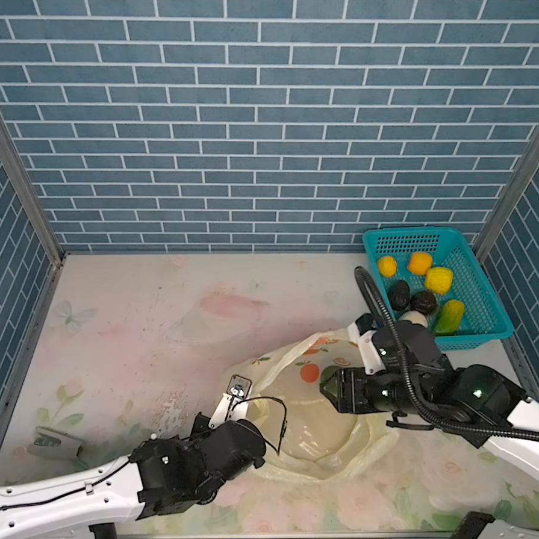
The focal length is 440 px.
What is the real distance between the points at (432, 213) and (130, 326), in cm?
83.4
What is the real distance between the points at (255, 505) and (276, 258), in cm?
65.3
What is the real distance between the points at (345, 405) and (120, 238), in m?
0.839
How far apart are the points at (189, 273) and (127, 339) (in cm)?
24.9
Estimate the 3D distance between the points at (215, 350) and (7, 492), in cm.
62.0
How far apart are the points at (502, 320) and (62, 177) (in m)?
1.083
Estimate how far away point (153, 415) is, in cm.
93.9
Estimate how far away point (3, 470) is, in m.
0.880
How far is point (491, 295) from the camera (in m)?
1.023
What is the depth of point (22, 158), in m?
1.043
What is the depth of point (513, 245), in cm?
113.9
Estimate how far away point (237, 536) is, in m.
0.801
